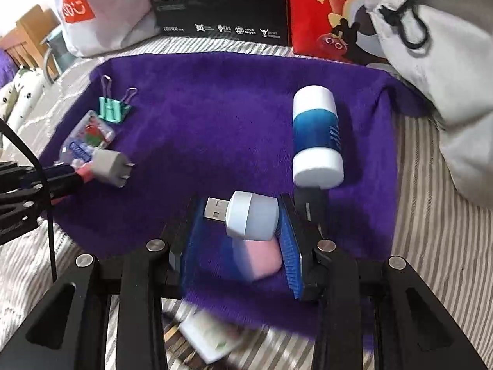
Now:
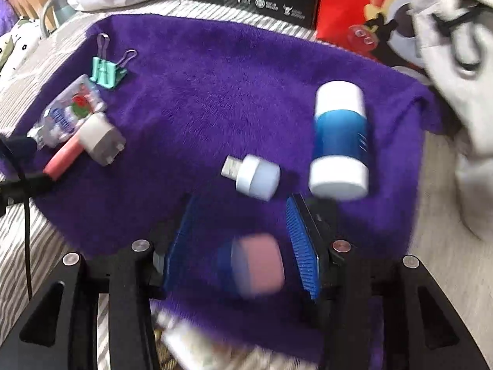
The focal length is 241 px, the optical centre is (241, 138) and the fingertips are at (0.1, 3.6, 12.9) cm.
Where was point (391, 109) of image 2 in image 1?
[364, 101]
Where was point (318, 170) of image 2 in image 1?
[298, 161]
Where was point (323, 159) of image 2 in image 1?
[302, 153]
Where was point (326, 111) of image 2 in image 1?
[300, 113]
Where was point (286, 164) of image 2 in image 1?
[275, 163]
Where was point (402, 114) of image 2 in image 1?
[375, 104]
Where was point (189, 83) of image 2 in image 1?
[186, 108]
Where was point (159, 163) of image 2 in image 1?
[168, 178]
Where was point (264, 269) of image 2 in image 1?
[263, 256]
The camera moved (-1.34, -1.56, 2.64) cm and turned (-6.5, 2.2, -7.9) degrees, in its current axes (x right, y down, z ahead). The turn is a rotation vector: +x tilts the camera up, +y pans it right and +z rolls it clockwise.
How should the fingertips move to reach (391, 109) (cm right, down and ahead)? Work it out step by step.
Match in image 1: (364, 101)
Lens distortion: too large to triangulate
Depth ≈ 15.7 cm
Right of the camera ≈ 11.5 cm
Down from the camera ≈ -2.2 cm
Offset = (right, down, depth) − fingertips = (11.5, -2.2, 15.7) − (0.1, 3.6, 12.9) = (11.4, -5.8, 2.8) cm
Between the fingers? no
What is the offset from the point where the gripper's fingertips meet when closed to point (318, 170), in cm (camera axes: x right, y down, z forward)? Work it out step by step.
Match in image 1: (298, 161)
Lens distortion: small
Without the rotation = (298, 161) rotated by (6.5, -2.2, 7.9) degrees = (286, 140)
Parallax in x = 286 − 318 = -32 px
Pixels from centre = 286 − 241 = 45 px
Depth = (focal length × move right − pixels from centre × move ahead) ÷ parallax = (241 × (-1.34) − 45 × 2.64) ÷ (-32) = (-322.94 − 118.8) ÷ (-32) = -441.74 ÷ (-32) = 13.8 cm
Right of the camera ≈ 4.6 cm
Down from the camera ≈ 1.9 cm
Offset = (right, down, depth) − fingertips = (4.6, 1.9, 13.8) − (0.1, 3.6, 12.9) = (4.5, -1.7, 0.9) cm
Between the fingers? maybe
